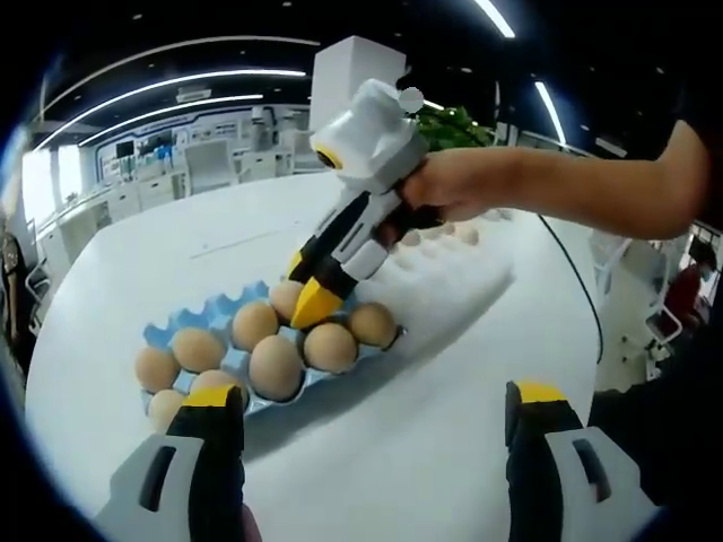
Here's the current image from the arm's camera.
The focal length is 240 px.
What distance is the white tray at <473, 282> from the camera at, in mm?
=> 299 millimeters
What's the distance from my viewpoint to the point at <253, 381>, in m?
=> 0.144 meters
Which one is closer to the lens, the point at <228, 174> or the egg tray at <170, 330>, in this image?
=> the egg tray at <170, 330>
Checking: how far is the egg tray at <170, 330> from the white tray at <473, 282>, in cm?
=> 36.9 centimeters
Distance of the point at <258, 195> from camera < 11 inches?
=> nope
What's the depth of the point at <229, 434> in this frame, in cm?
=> 6.2 centimeters
